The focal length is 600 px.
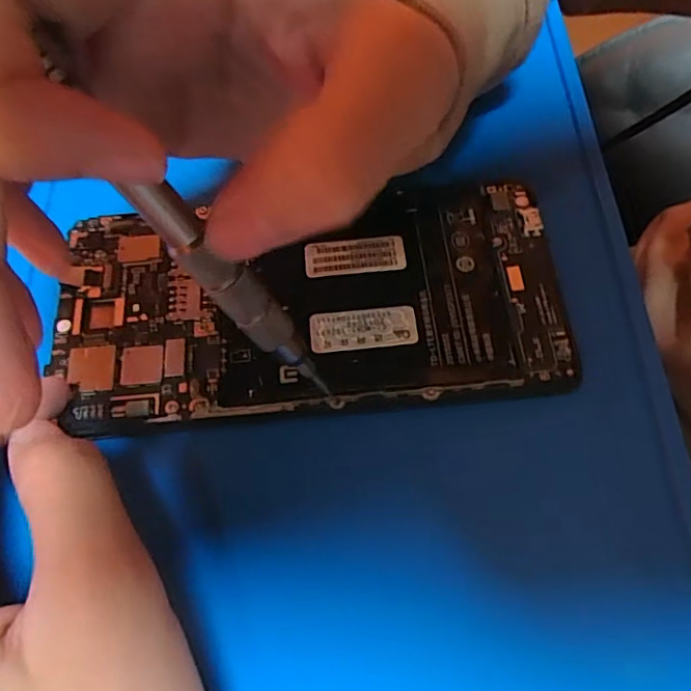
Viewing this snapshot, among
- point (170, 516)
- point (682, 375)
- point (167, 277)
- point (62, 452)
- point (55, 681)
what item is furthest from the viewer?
point (682, 375)

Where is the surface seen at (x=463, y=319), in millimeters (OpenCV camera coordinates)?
(34, -8, 174)

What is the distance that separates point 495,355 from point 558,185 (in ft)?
0.217

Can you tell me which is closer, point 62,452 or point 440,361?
point 62,452

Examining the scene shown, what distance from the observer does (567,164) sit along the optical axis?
19.7 centimetres

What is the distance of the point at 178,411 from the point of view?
16.3cm

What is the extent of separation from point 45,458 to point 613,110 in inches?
20.23

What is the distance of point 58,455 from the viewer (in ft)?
0.407

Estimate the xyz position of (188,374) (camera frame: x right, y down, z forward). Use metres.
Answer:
(-0.043, 0.008, 0.165)

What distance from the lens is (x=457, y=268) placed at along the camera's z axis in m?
0.181

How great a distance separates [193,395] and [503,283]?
3.73 inches

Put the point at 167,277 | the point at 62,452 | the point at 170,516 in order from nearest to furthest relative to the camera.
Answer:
the point at 62,452, the point at 170,516, the point at 167,277

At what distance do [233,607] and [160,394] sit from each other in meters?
0.058

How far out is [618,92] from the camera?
48.8 cm

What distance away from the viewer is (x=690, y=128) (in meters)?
0.484

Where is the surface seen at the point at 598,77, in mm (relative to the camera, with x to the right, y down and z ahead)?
(203, -216, 485)

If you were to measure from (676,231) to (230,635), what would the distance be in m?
0.389

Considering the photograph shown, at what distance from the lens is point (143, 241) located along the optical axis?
0.608 ft

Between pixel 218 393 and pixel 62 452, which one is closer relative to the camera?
pixel 62 452

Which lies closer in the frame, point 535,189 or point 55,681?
point 55,681

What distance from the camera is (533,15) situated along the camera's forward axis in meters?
0.183

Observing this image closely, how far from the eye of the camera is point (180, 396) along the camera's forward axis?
0.164 m

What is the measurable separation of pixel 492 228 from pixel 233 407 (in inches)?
3.74
